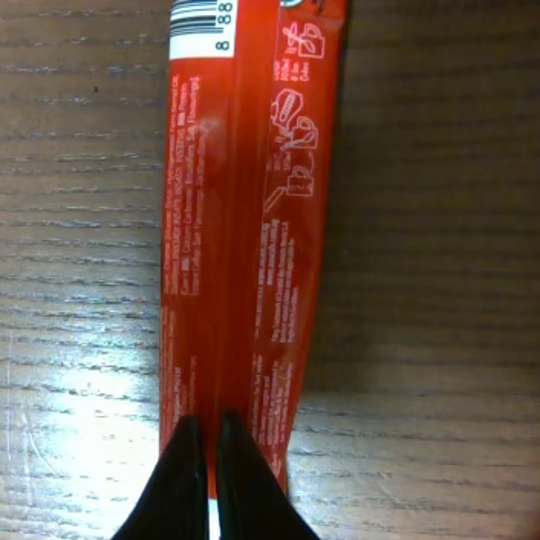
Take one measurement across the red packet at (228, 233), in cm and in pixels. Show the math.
Physical span ≈ 2.9 cm
Edges: (163, 227), (322, 243)
Span in pixels = √((322 − 163)² + (243 − 227)²) = 160 px
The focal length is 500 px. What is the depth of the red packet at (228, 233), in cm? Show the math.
Distance = focal length × physical span / span in pixels = 500 × 2.9 / 160 = 9.1 cm
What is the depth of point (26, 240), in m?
0.11
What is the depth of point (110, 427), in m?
0.11
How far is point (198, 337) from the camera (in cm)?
9.3
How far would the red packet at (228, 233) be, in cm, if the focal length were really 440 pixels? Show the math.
Distance = focal length × physical span / span in pixels = 440 × 2.9 / 160 = 8.0 cm
